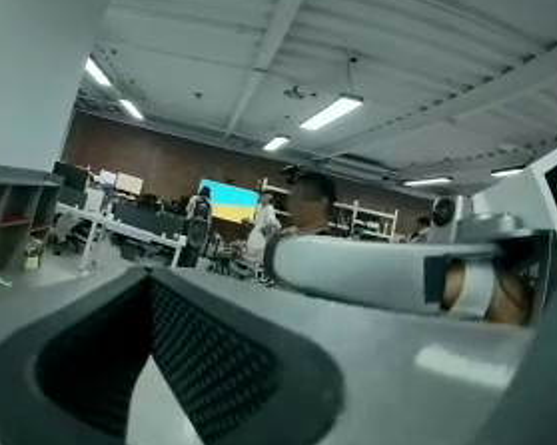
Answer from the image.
(1) depth of the point at (x=50, y=330)
(in centimetres) No need to be exact. Format: JSON
Solution: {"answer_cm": 6}
(2) I want the one farther from the camera, the point at (x=56, y=50) or the point at (x=252, y=48). Format: JSON
Solution: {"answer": "point at (x=252, y=48)"}
(3) please estimate depth for the point at (x=168, y=24)
(in centimetres) No need to be exact. Format: JSON
Solution: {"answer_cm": 206}
(4) For this image, is the camera closer to the point at (x=98, y=126) or not, when compared with the point at (x=362, y=196)? Format: JSON
Solution: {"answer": true}
(5) Where along the depth axis is the point at (x=194, y=382), counting from the camera, in centimetres? No need to be exact. Format: JSON
Solution: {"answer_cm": 10}
(6) How far would I have to move to get from the point at (x=168, y=24) to the point at (x=252, y=48) in a straight line, in centimetres? No need to be exact. Format: JSON
Solution: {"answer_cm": 78}
(7) how far the point at (x=56, y=50) from the point at (x=194, y=382)
(in centimetres) No need to be exact. Format: JSON
Solution: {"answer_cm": 170}
